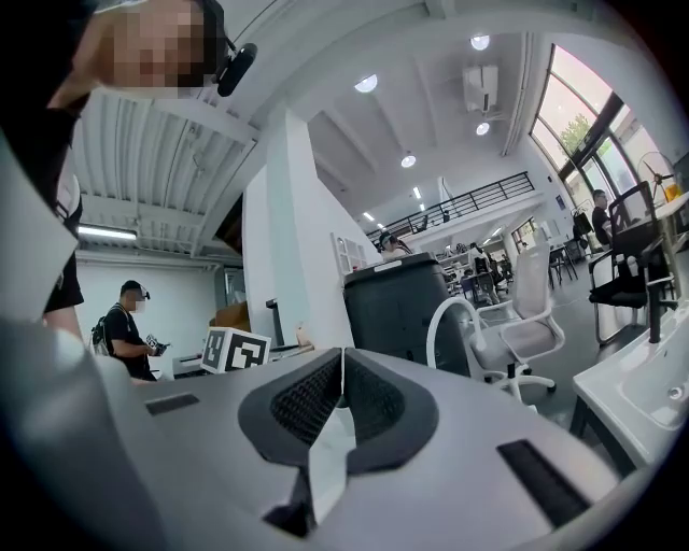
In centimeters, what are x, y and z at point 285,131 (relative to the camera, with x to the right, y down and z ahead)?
(-37.1, -86.4, 79.8)

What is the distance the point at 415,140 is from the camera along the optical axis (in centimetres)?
424.5

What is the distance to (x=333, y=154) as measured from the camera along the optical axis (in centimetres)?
462.2

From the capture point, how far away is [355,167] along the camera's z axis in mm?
5162

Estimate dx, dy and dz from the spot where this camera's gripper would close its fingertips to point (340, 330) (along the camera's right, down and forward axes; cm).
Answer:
(-1.4, 21.1, 58.3)

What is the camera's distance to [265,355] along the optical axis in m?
0.205

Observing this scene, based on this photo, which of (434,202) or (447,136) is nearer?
(447,136)

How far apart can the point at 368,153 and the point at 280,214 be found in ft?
18.267

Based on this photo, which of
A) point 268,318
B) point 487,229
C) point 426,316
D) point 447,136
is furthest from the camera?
point 487,229

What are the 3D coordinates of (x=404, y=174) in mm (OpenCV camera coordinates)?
(2127, -3481, 5235)

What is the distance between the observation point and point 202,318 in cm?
261.5

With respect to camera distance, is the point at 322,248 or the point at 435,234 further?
the point at 435,234

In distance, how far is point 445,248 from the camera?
209.90 inches

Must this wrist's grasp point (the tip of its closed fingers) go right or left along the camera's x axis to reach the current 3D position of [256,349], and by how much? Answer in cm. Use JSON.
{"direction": "left", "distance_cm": 11.8}

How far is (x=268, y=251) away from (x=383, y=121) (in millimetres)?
5156

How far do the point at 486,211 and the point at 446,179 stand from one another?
175.1 cm

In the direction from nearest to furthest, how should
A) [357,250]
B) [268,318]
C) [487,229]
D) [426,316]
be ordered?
[426,316], [268,318], [357,250], [487,229]

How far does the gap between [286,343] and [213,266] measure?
3540mm

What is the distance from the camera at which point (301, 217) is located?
0.695 meters

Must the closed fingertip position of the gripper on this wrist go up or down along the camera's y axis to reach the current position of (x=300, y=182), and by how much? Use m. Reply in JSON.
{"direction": "up", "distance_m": 0.510}

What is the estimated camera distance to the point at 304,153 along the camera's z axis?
2.918ft

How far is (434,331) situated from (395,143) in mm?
6163

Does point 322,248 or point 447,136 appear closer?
point 322,248

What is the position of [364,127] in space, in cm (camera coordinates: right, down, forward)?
(56.6, -430.7, 395.2)

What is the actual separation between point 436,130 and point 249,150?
5.588 meters

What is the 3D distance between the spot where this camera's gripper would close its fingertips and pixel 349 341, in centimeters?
67.1

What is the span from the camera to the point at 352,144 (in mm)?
4419
